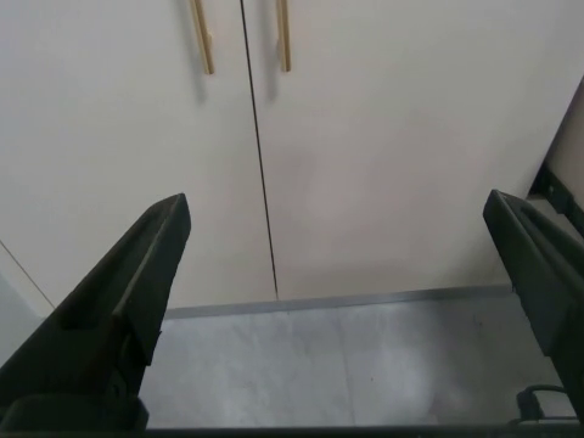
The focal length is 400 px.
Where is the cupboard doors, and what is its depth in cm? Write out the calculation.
Position in the image: (409, 146)
Edge pixels: (262, 149), (546, 149)
Apparent size = 546 - 262 = 284 px
Physical size: about 40.8 cm
Depth = focal length * physical size / apparent size = 400 * 40.8 / 284 = 57.5 cm
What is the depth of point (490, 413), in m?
0.735
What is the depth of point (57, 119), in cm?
47.0
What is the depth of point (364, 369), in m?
0.799
